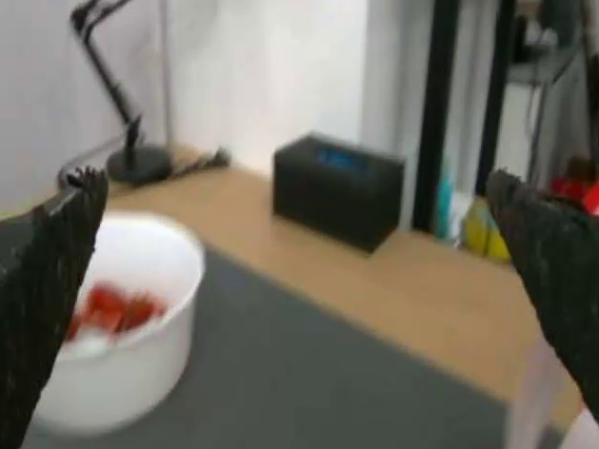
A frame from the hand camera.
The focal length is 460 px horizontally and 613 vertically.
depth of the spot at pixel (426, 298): 68.9 cm
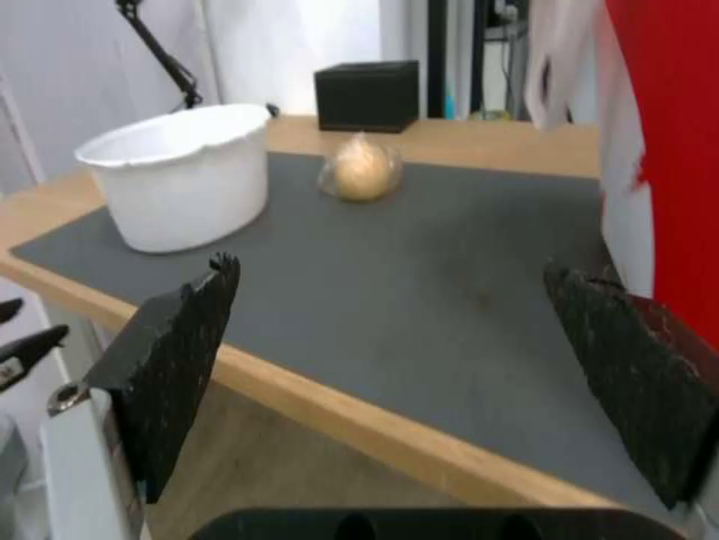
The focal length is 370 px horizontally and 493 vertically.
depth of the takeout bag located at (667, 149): 17.1 cm
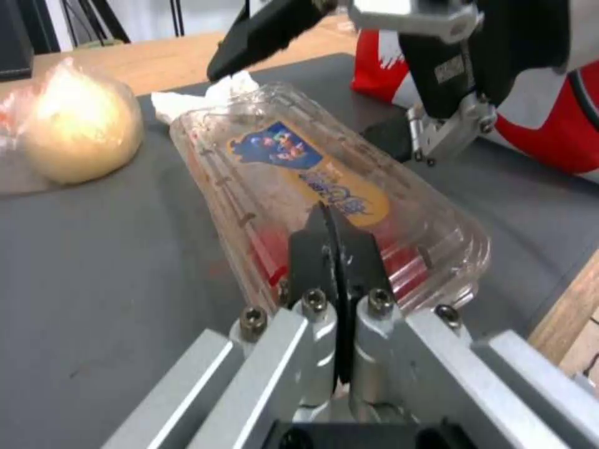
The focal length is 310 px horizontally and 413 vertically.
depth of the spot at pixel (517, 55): 11.3 cm
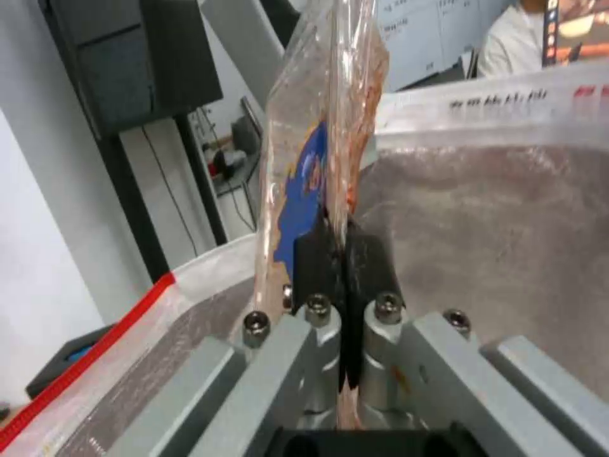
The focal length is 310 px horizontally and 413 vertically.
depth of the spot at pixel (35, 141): 66.6 cm
